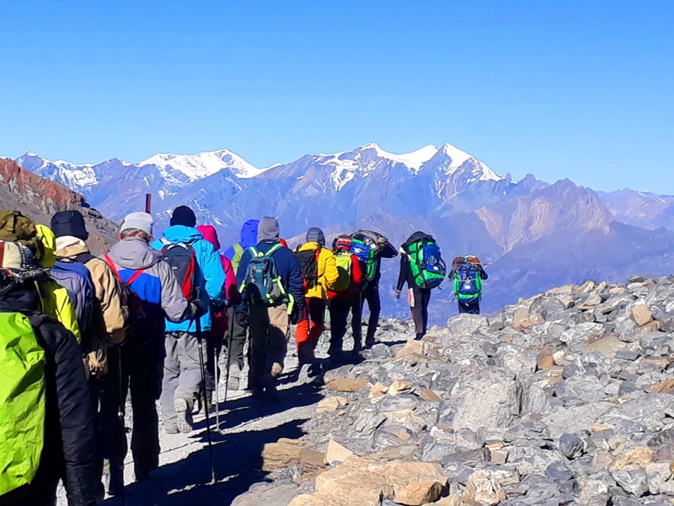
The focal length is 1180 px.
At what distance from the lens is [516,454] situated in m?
6.90

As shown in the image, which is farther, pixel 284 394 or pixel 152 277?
pixel 284 394

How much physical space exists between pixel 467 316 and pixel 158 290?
27.4 ft

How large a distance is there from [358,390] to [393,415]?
2.26m

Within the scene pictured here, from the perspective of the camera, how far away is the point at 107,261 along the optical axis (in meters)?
6.34

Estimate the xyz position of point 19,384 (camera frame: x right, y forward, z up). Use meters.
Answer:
(-0.97, 3.56, -0.40)

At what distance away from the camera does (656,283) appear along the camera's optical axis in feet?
45.0

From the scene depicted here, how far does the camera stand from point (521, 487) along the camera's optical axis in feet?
20.4

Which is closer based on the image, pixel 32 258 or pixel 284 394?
pixel 32 258

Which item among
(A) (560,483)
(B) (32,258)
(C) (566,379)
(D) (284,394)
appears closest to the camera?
(B) (32,258)

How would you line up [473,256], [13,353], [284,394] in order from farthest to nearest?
[473,256]
[284,394]
[13,353]

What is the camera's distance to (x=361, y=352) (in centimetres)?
1365

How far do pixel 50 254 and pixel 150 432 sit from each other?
2.34m

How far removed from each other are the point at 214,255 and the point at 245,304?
58.7 inches

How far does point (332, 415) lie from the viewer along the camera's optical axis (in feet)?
31.9

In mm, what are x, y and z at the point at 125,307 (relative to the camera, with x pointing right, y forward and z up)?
(-1064, 5873, -274)

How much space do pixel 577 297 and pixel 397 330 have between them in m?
4.74

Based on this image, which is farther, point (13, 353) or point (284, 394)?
point (284, 394)

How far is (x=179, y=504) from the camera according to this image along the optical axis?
22.4 ft

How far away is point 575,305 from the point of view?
13914 mm

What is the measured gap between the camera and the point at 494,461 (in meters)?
6.87

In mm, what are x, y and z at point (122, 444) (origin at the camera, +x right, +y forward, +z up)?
(-1179, 6404, -1050)

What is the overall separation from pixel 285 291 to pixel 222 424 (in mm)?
1435
